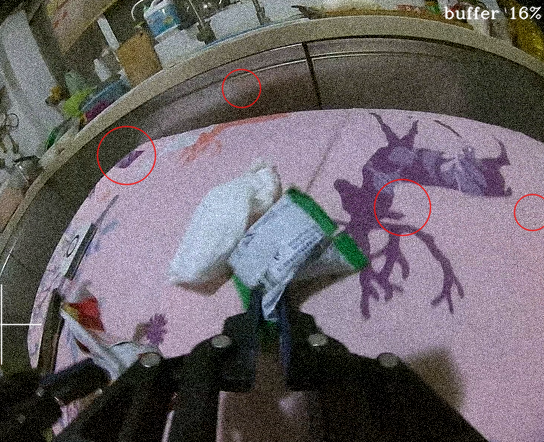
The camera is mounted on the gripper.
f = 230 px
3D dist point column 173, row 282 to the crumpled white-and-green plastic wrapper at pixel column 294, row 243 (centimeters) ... 10
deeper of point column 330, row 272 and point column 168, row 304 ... point column 168, row 304
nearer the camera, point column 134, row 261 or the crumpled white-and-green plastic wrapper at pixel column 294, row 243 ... crumpled white-and-green plastic wrapper at pixel column 294, row 243
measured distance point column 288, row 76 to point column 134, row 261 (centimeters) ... 40
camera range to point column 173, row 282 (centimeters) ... 16
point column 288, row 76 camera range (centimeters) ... 37
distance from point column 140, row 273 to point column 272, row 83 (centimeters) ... 40
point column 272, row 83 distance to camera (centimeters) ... 39
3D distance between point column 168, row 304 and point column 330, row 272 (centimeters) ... 12
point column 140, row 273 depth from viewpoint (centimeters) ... 18
